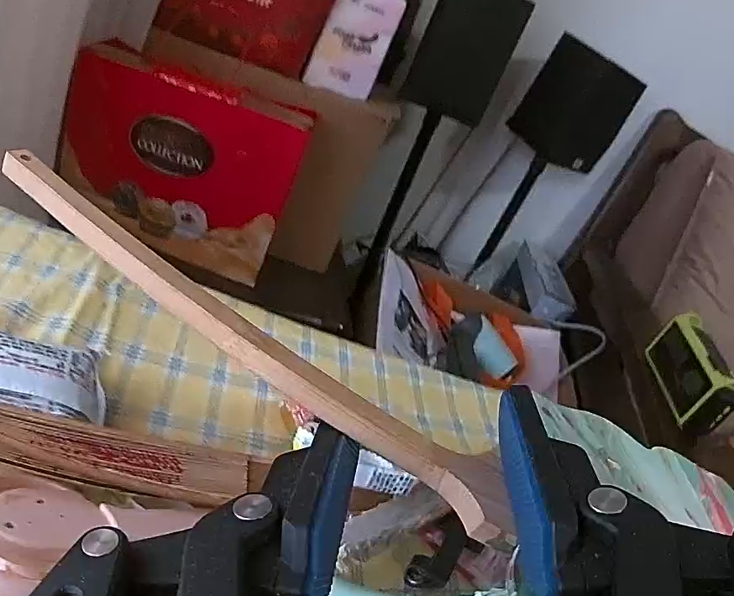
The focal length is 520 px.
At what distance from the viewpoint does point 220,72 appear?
1.998 feet

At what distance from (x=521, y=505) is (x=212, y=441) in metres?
0.23

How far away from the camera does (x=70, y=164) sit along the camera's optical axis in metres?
0.60

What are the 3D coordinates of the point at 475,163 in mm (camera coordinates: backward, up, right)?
(-1059, 287, 229)

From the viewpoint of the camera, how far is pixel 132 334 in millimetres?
318

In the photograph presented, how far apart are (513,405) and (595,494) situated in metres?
0.03

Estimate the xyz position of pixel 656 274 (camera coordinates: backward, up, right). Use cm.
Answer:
(-89.1, 4.2, 55.8)

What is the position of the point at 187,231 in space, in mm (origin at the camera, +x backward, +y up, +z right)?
(-654, 86, -239)

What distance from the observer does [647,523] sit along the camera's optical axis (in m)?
0.07

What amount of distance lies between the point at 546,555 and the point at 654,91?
116.4 centimetres

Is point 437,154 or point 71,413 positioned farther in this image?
point 437,154

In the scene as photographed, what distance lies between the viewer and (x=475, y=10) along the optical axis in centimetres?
65.4

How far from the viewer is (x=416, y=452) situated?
107 millimetres

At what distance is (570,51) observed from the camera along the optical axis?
31.11 inches

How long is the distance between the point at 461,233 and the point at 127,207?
72.9cm

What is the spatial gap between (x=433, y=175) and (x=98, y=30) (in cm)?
74.6

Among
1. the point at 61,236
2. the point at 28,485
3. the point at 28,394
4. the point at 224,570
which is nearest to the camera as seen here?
the point at 224,570

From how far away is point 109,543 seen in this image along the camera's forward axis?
0.07 m

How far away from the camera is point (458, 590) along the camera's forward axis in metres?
0.26

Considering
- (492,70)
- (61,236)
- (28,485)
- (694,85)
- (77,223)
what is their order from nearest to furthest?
(77,223), (28,485), (61,236), (492,70), (694,85)

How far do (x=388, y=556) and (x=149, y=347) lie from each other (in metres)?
0.20

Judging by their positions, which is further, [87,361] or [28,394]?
[87,361]

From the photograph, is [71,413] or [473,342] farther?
[473,342]
